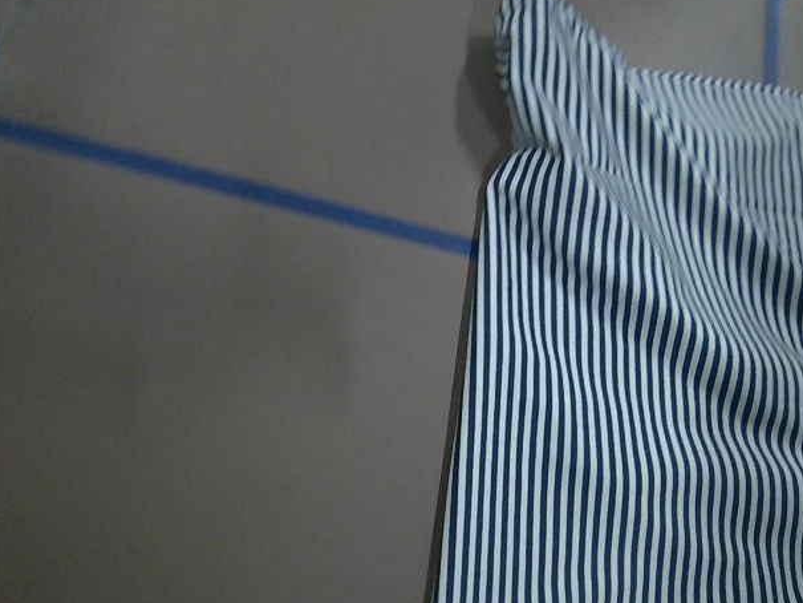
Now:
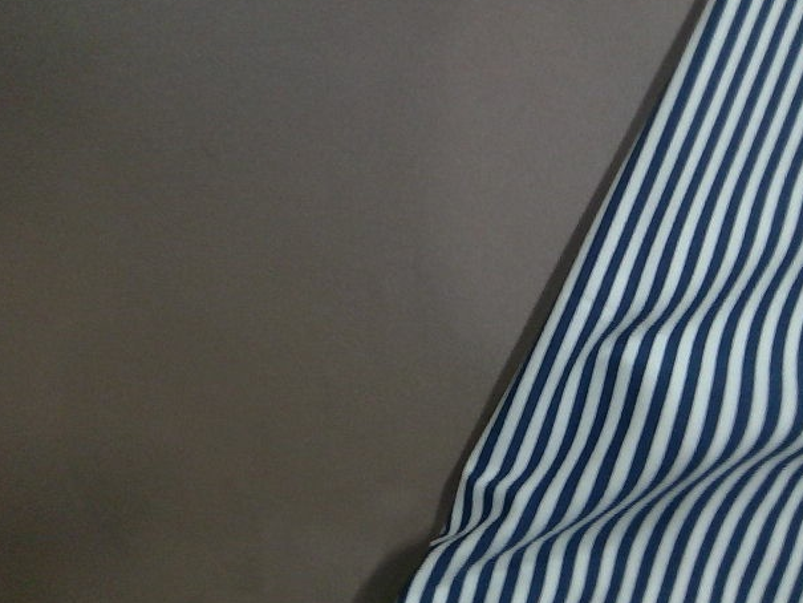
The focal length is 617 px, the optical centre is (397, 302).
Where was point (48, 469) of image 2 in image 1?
out of view
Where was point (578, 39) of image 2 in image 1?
[376, 550]
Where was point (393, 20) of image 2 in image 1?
[251, 584]
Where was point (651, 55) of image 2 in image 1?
[423, 543]
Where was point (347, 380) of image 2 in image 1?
out of view
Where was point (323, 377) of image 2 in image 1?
out of view
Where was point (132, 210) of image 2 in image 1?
out of view
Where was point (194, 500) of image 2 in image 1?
out of view
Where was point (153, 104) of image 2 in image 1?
out of view
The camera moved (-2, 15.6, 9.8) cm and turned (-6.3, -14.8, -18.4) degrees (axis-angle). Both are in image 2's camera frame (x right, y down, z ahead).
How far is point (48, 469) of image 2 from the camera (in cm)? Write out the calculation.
Match in image 1: out of view, so can't triangulate
Depth by eye ≈ 17.6 cm
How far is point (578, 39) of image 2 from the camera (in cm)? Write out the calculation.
Match in image 1: (376, 550)
Lens distortion: small
With the camera's turn undone = (376, 550) rotated by (6.3, 14.8, 18.4) degrees = (467, 483)
Disparity in y = 483 − 39 = 444 px
Pixels from centre = 483 − 302 = 181 px
Depth = (focal length × move down − pixels from centre × move ahead) / disparity = (617 × 15.6 − 181 × 9.8) / 444 = (9625.2 − 1773.8) / 444 = 7851.4 / 444 = 17.7 cm
